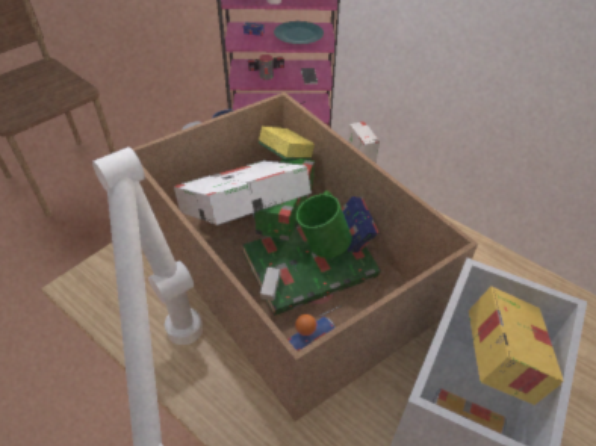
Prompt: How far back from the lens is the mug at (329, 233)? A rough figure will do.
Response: About 997mm

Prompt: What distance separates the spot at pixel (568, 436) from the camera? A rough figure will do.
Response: About 867mm

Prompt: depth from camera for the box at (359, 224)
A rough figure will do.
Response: About 1057mm

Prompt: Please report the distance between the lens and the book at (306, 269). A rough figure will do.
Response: About 1059mm

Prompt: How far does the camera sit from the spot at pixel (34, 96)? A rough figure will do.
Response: About 2185mm

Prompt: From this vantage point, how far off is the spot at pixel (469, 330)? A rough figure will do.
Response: About 968mm

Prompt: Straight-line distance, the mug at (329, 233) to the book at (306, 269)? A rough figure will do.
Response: About 108mm

